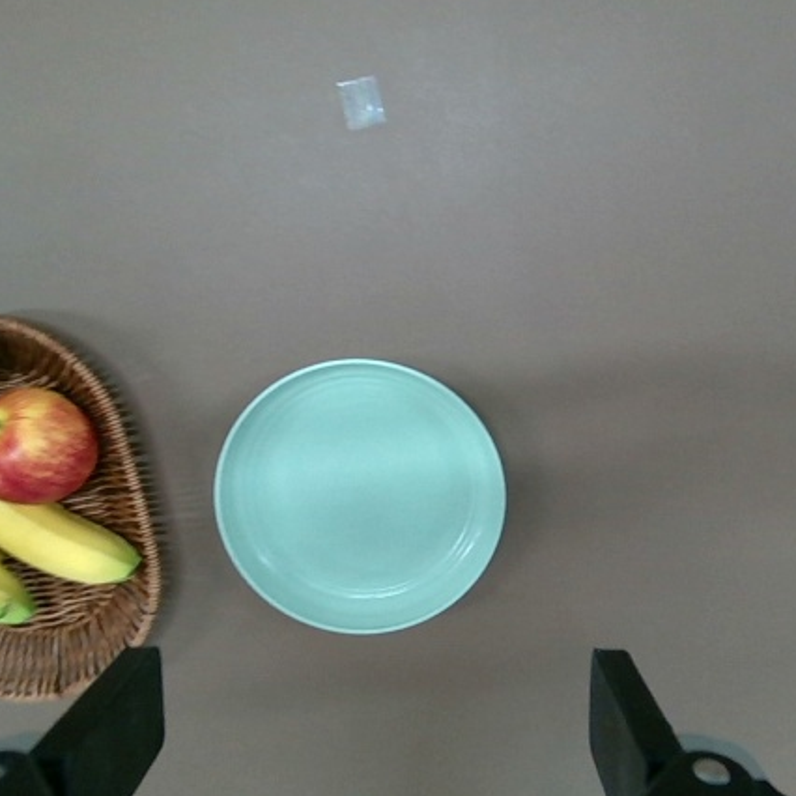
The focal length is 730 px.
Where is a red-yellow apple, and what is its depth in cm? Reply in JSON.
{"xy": [30, 443], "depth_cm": 44.2}
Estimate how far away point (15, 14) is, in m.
0.457
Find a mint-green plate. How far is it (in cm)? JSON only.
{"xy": [363, 484], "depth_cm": 51.6}
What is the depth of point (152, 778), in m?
0.574
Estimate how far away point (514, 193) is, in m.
0.479
